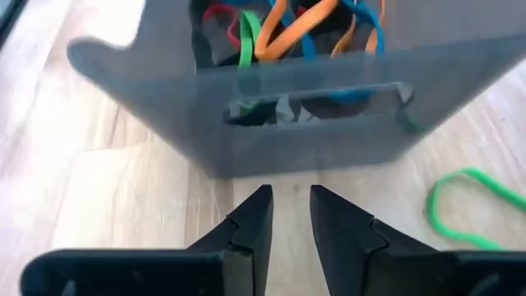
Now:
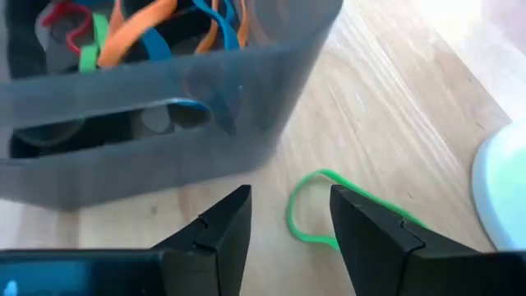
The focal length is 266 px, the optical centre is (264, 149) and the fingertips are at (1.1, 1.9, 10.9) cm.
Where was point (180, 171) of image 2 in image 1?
[321, 157]
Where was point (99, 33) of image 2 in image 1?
[255, 28]
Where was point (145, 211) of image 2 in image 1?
[288, 188]
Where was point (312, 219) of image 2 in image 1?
[453, 215]
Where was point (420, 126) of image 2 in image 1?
out of view
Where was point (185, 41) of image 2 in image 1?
[318, 37]
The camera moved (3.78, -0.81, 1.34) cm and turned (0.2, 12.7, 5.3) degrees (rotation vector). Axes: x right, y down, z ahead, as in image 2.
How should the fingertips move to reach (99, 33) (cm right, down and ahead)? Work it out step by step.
In image 1: (255, 28)
Lens distortion: small
Without the rotation = (255, 28) rotated by (-0.2, -12.7, -5.3) degrees = (183, 29)
Disparity in x = 183 − 99 = 84 px
Pixels from centre = 183 − 264 = -81 px
Depth = (focal length × move right − pixels from centre × move ahead) ÷ disparity = (266 × 3.78 − (-81) × 1.34) ÷ 84 = (1005.48 − (-108.54)) ÷ 84 = 1114.02 ÷ 84 = 13.3 cm
Right of the camera = (x − centre x) × depth ÷ focal length = (99 − 264) × 13.3 ÷ 266 = -8.2 cm
Down from the camera = (y − centre y) × depth ÷ focal length = (33 − 149) × 13.3 ÷ 266 = -5.8 cm
From the fingertips = (right, down, depth) − fingertips = (-8.2, -5.8, 13.3) − (1.1, 1.9, 10.9) = (-9.3, -7.7, 2.4) cm
Between the fingers? no
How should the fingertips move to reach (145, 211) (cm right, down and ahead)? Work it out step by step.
In image 1: (288, 188)
Lens distortion: small
Without the rotation = (288, 188) rotated by (-0.2, -12.7, -5.3) degrees = (232, 189)
Disparity in x = 232 − 145 = 87 px
Pixels from centre = 232 − 264 = -32 px
Depth = (focal length × move right − pixels from centre × move ahead) ÷ disparity = (266 × 3.78 − (-32) × 1.34) ÷ 87 = (1005.48 − (-42.88)) ÷ 87 = 1048.36 ÷ 87 = 12.1 cm
Right of the camera = (x − centre x) × depth ÷ focal length = (145 − 264) × 12.1 ÷ 266 = -5.4 cm
Down from the camera = (y − centre y) × depth ÷ focal length = (211 − 149) × 12.1 ÷ 266 = 2.8 cm
From the fingertips = (right, down, depth) − fingertips = (-5.4, 2.8, 12.1) − (1.1, 1.9, 10.9) = (-6.5, 0.9, 1.2) cm
Between the fingers? no
